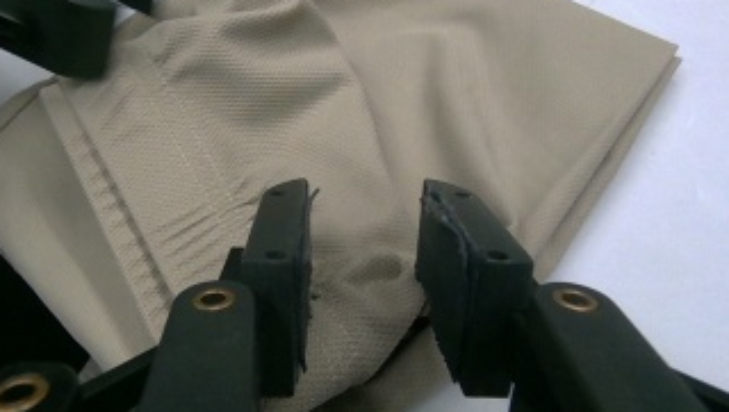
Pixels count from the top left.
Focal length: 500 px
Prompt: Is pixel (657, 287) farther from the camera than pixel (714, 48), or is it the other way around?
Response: pixel (714, 48)

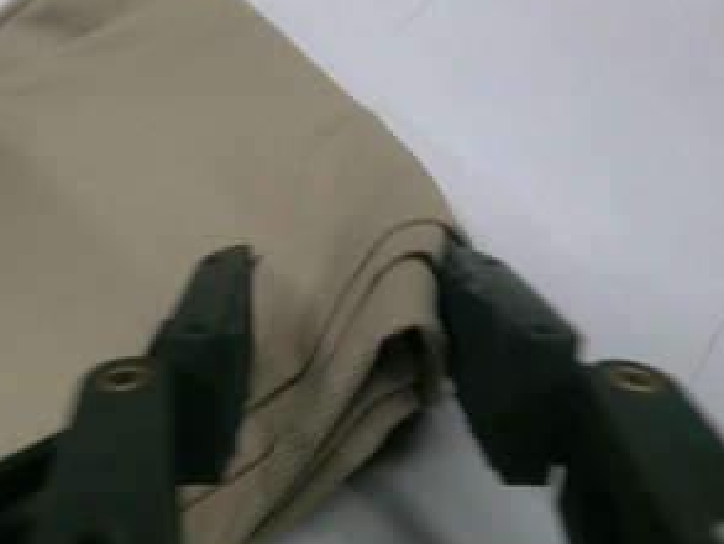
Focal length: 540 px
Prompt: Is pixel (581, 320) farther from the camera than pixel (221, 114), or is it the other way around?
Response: pixel (221, 114)

